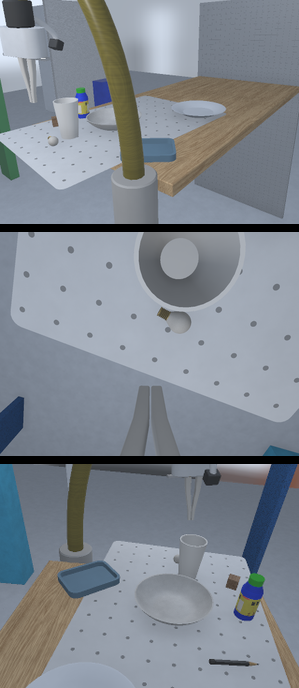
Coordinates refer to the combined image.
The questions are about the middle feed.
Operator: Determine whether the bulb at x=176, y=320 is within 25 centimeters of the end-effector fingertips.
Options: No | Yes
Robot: Yes
